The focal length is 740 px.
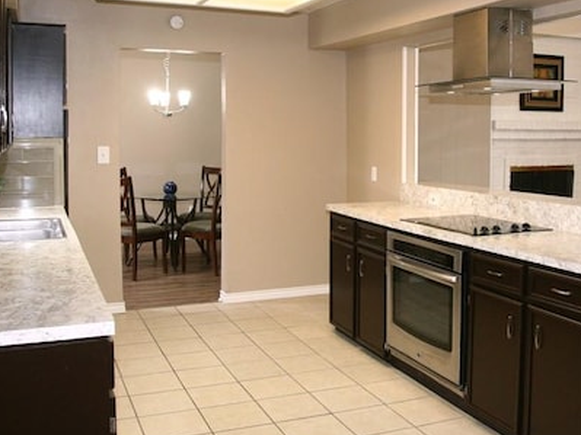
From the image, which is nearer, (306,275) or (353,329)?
(353,329)

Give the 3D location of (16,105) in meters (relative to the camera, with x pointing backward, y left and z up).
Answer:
(-4.58, 1.66, 0.69)

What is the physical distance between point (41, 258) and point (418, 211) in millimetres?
2344

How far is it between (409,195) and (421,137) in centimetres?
120

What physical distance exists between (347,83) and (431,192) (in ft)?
5.54

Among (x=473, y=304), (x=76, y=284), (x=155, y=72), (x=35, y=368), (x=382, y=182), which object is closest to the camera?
(x=35, y=368)

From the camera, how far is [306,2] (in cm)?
444

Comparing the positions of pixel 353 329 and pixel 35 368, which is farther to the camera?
pixel 353 329

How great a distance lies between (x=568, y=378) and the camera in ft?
9.31

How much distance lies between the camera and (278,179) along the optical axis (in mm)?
6023

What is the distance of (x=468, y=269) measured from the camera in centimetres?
343

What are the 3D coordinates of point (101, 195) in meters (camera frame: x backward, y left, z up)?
(-5.55, 1.40, 0.16)

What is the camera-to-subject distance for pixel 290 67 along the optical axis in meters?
5.97

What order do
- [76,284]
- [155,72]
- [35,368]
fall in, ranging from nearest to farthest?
[35,368] → [76,284] → [155,72]

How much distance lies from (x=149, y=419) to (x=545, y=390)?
1828mm

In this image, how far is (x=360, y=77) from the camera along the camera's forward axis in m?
5.86

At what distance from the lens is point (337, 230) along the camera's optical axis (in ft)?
15.9

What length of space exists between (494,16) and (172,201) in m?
4.49

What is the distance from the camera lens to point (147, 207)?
29.7 feet

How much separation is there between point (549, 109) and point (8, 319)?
17.1 feet

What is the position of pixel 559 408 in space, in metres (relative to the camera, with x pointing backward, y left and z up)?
(-2.90, -1.06, -0.75)

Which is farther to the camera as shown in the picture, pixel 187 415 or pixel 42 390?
pixel 187 415

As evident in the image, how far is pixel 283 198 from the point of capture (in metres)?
6.05
